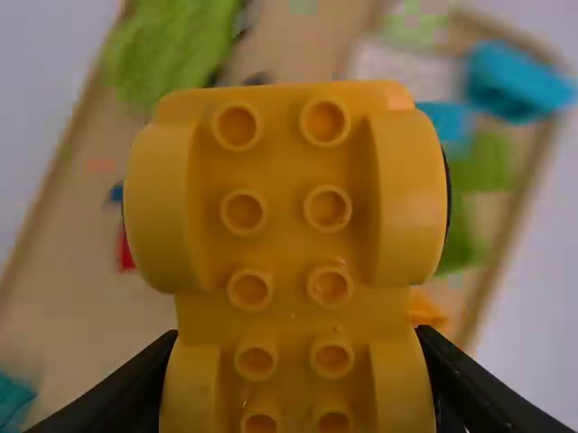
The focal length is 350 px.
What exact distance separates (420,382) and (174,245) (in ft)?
0.17

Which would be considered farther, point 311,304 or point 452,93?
point 452,93

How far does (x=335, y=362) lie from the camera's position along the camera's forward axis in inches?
2.93

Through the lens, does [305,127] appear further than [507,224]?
No

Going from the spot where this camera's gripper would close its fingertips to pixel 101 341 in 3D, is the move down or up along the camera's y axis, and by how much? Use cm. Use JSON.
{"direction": "down", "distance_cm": 4.0}

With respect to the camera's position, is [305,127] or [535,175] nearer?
[305,127]

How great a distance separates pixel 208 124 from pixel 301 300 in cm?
4.0

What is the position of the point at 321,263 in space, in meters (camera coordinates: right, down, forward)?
(0.005, 0.009, 0.071)

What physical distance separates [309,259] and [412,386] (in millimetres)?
31

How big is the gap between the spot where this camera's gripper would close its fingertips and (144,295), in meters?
0.15

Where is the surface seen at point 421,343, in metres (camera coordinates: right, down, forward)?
(0.028, 0.028, 0.079)

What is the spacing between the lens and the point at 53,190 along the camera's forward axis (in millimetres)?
215

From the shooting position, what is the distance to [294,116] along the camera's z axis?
0.07m

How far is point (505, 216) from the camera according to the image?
0.23 meters

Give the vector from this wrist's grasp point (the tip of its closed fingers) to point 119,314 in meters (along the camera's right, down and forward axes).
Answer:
(-0.109, 0.024, 0.120)

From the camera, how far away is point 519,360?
22.5 cm

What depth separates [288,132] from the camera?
0.224 feet

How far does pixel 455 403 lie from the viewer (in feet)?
0.22

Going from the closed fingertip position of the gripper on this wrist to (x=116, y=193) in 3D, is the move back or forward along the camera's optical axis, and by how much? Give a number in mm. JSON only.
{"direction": "forward", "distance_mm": 121}

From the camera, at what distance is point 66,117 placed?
0.22 metres

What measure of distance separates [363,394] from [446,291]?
17.7 cm

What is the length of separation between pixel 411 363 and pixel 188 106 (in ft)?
0.22

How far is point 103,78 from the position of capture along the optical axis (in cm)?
21.8

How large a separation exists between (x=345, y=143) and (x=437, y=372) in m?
0.05

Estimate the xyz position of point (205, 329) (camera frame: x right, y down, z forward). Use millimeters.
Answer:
(-19, 23, 74)
